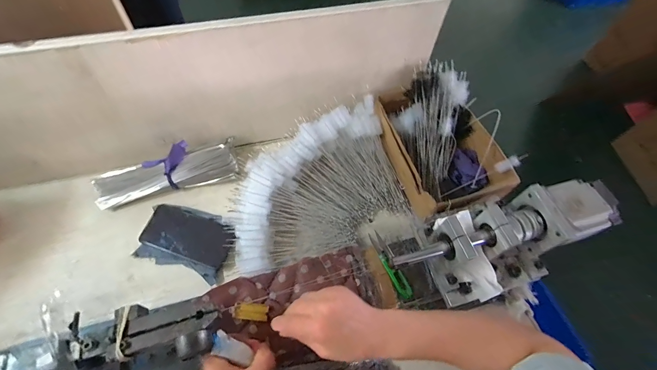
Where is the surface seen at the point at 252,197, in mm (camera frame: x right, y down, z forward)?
(-133, 22, 532)

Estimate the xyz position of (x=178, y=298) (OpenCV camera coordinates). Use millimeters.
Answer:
(-250, 188, 502)

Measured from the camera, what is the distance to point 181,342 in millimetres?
335

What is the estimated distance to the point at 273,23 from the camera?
48.2 cm

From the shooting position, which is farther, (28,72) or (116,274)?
(116,274)

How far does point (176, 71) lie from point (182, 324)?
393mm

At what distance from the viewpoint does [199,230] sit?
552 mm

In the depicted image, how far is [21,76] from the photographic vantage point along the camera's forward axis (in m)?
0.434

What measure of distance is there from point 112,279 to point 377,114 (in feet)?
1.898

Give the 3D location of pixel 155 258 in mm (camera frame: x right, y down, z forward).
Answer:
(-306, 131, 536)

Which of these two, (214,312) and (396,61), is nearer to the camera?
(214,312)

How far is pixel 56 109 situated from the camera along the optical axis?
1.607 ft

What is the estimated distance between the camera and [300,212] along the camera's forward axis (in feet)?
1.866

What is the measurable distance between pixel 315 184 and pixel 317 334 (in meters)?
0.316

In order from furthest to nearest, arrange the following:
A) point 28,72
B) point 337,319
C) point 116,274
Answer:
point 116,274
point 28,72
point 337,319

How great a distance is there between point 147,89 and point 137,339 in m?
0.386

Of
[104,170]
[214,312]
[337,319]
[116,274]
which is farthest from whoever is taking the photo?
[104,170]

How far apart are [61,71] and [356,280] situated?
1.771 ft

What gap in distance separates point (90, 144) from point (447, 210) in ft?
2.160

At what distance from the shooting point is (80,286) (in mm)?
507

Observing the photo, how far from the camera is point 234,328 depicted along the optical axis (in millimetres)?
438

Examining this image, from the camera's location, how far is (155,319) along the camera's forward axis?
35.0 centimetres

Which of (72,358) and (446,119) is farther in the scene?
(446,119)
